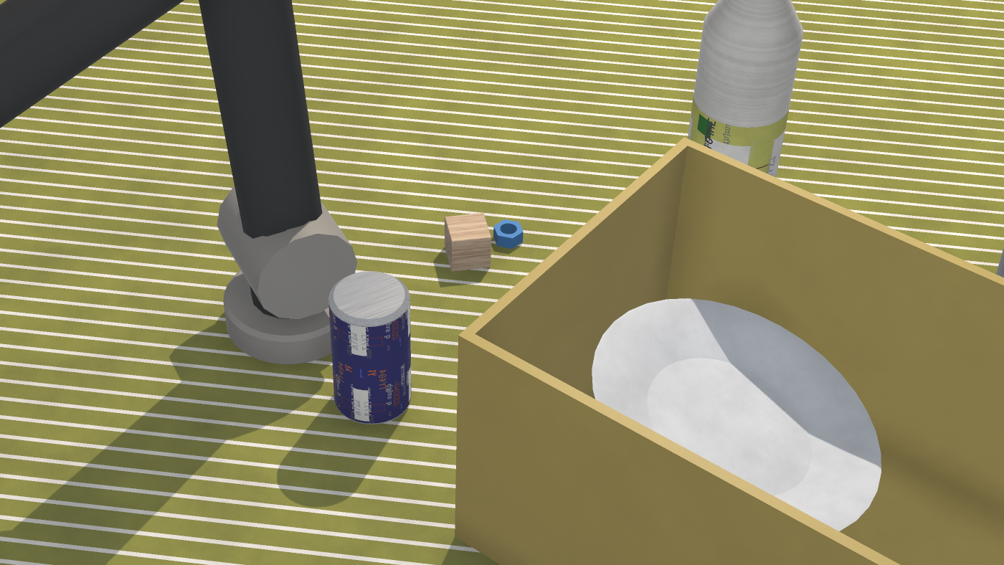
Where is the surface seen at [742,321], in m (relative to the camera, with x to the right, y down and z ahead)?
(0.196, 0.032, 1.242)

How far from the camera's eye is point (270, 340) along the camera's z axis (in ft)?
4.345

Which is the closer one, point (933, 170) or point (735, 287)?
point (735, 287)

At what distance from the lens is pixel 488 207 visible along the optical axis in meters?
1.521

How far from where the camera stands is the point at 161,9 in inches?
43.09

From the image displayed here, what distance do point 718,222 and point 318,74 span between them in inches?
23.57

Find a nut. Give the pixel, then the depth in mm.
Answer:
(508, 234), 1491 mm

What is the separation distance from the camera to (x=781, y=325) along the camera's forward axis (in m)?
1.281

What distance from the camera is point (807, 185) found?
1.565m

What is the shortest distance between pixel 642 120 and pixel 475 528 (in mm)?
610

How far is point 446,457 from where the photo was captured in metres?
1.272

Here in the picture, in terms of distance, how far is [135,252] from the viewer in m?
1.454

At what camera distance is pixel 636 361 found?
1.179 m

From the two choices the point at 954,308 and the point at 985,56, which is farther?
the point at 985,56

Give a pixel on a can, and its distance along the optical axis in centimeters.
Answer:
(371, 346), 123.1 centimeters

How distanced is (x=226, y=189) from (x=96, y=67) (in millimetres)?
272

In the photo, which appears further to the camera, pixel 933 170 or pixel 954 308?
pixel 933 170

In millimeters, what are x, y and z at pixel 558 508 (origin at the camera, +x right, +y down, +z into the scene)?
(41, 163, 1101)

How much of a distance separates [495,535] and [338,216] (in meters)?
0.449
